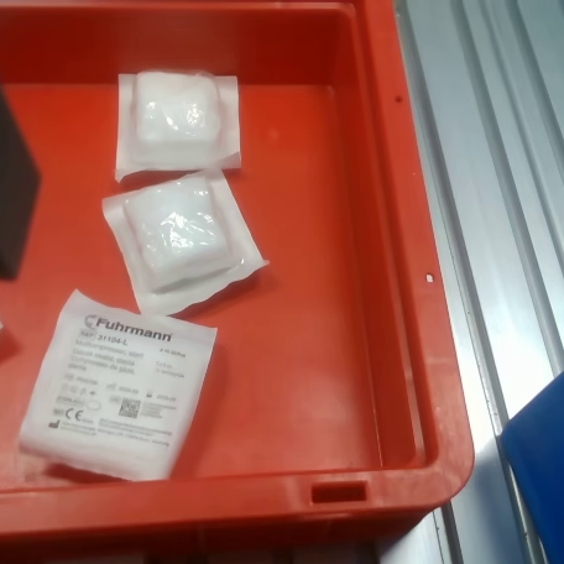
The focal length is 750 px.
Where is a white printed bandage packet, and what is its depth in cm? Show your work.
Location: (115, 395)
Edges: (93, 471), (137, 314)
Size in the image = sqrt((137 - 93)^2 + (471 - 314)^2) = 163 px
Actual size: about 7.7 cm
Depth = focal length * actual size / size in the image = 750 * 7.7 / 163 = 35.4 cm
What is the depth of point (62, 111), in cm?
45.0
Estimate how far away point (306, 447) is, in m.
0.375
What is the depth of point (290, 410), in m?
0.383
